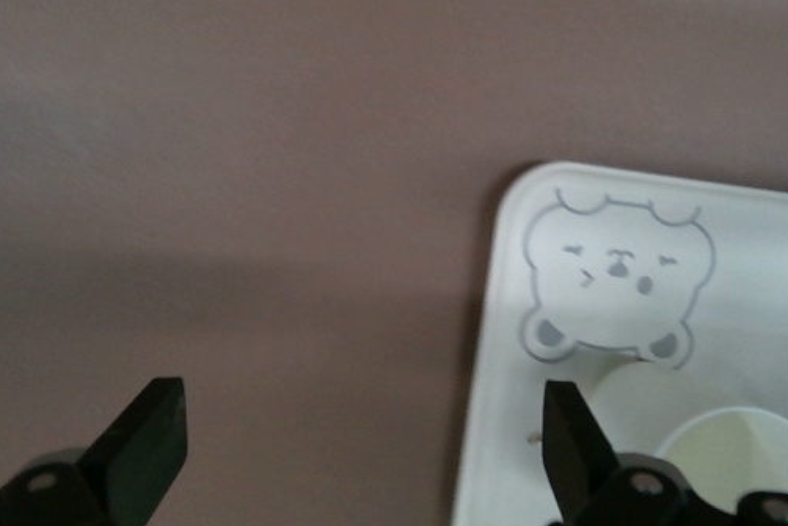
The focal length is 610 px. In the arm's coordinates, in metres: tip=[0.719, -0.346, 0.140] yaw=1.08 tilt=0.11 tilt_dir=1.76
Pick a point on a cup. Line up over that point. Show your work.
Cup: at (667, 427)
Where the gripper would land: (357, 302)
Offset right in the picture ≈ 0.129 m
Offset up in the picture ≈ -0.047 m
Picture right, in the arm's axes = (cos(yaw), sin(yaw)) = (cos(1.08), sin(1.08)) = (0.471, 0.882)
Picture up, in the arm's axes = (-sin(yaw), cos(yaw)) = (-0.882, 0.471)
Move = offset right × picture right + offset up × picture up = 0.129 × (0.471, 0.882) + (-0.047) × (-0.882, 0.471) = (0.102, 0.092) m
Target = tip + move = (0.719, -0.346) + (0.102, 0.092) = (0.821, -0.254) m
Length of the move = √(0.102² + 0.092²) = 0.137 m
Already lined up (within 0.02 m)? 0.137 ≥ 0.02, so no
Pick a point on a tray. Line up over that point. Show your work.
Tray: at (751, 289)
Where the gripper would land: (357, 302)
Offset right in the picture ≈ 0.207 m
Offset up in the picture ≈ -0.002 m
Picture right, in the arm's axes = (cos(yaw), sin(yaw)) = (cos(1.08), sin(1.08)) = (0.471, 0.882)
Picture up, in the arm's axes = (-sin(yaw), cos(yaw)) = (-0.882, 0.471)
Move = offset right × picture right + offset up × picture up = 0.207 × (0.471, 0.882) + (-0.002) × (-0.882, 0.471) = (0.099, 0.182) m
Target = tip + move = (0.719, -0.346) + (0.099, 0.182) = (0.818, -0.164) m
Length of the move = √(0.099² + 0.182²) = 0.207 m
Already lined up (within 0.02 m)? 0.207 ≥ 0.02, so no
